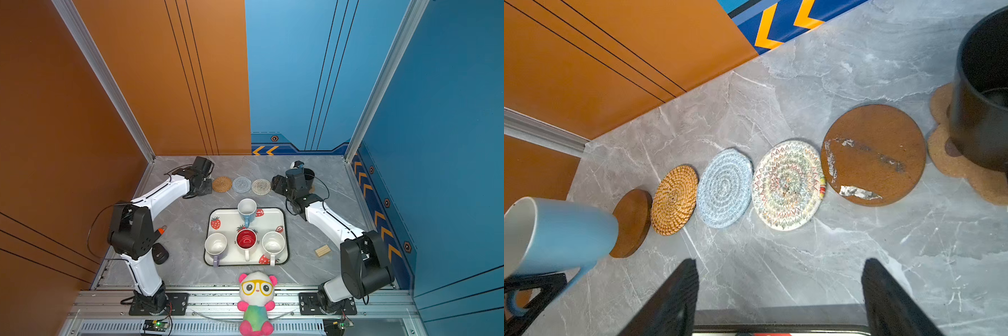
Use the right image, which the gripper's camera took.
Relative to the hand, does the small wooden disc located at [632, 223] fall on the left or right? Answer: Left.
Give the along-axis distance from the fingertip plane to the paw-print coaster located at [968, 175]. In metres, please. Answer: About 0.114m.
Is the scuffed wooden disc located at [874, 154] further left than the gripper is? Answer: Nope.
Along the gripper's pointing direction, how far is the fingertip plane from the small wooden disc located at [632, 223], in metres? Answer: About 0.248m.
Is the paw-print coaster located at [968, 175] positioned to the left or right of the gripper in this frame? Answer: Right.
